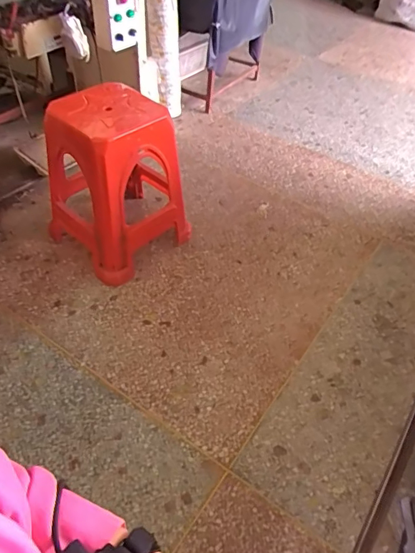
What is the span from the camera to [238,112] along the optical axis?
8.180 feet

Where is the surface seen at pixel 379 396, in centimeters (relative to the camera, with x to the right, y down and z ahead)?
(50.7, 35.3, 128.0)

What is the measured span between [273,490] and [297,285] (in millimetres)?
717

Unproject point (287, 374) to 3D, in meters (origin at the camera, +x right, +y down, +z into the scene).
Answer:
(0.243, 0.299, 1.325)

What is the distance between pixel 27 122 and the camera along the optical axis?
230.4 cm

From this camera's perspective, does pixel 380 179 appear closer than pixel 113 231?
No

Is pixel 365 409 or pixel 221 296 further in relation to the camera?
pixel 221 296

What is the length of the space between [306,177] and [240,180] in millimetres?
326

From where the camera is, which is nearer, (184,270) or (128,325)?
(128,325)

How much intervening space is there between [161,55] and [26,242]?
130.7cm

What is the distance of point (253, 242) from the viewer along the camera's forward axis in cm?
171.2

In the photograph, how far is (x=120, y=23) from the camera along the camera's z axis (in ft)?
6.200

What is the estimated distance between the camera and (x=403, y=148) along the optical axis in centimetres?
227.0

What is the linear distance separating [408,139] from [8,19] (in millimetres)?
2044

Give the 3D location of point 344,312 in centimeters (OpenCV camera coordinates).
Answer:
(45.9, 12.1, 146.3)

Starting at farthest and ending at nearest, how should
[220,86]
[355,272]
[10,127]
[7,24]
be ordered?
[220,86] > [10,127] > [7,24] > [355,272]

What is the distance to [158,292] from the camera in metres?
1.558

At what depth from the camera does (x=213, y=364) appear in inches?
52.49

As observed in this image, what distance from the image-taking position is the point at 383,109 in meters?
2.497

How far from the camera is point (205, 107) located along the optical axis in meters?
2.612

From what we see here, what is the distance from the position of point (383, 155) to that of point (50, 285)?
1.727 m

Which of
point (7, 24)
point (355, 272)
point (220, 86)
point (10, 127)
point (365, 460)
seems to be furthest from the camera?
point (220, 86)

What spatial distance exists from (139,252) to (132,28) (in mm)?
1062
